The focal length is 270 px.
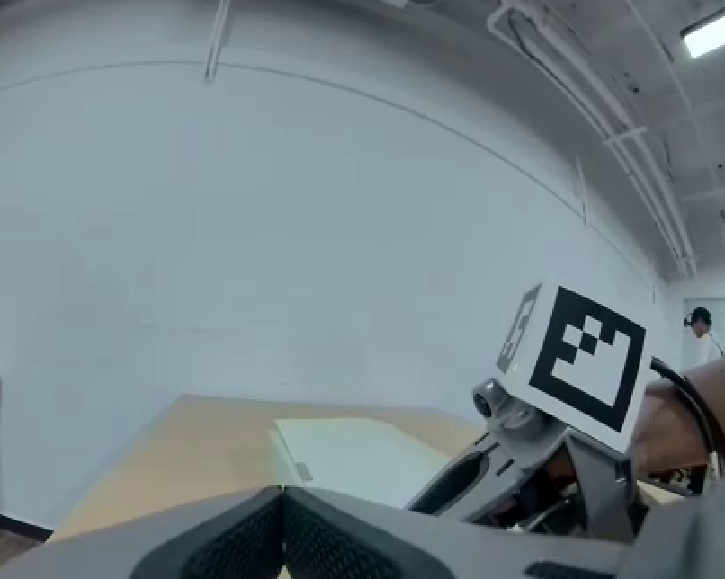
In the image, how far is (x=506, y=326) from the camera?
4.633 ft

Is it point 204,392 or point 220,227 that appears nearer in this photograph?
point 204,392

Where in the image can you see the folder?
(366, 454)

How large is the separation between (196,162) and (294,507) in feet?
3.609

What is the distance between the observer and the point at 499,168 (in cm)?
159.0

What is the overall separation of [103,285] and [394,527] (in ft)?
3.351

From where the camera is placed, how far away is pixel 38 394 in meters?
0.449

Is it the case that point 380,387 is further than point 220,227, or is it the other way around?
point 380,387

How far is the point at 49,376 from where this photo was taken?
0.486 meters

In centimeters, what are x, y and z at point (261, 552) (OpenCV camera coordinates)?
(-2.9, 9.0, 6.1)

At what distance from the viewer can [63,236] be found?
589 millimetres

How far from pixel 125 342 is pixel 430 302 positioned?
1.178 meters

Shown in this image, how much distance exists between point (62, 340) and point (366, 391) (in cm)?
112.4

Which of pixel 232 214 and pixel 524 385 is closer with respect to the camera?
pixel 524 385

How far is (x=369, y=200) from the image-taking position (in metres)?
1.139

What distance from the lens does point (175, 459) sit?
0.960ft

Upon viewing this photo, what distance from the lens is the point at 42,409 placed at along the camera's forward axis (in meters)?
0.444

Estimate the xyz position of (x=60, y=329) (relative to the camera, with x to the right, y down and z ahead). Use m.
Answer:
(-0.966, 0.073, 0.537)
